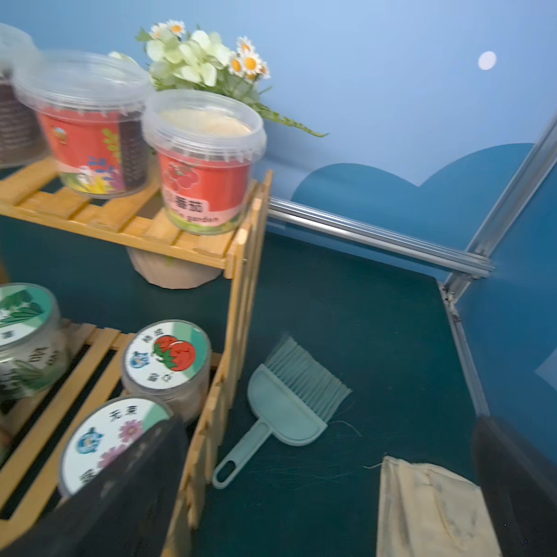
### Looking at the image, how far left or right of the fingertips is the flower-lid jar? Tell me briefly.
Something like 186 mm left.

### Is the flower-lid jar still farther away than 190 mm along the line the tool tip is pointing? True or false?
False

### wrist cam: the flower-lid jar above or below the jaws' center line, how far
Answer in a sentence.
Shift 157 mm down to line up.

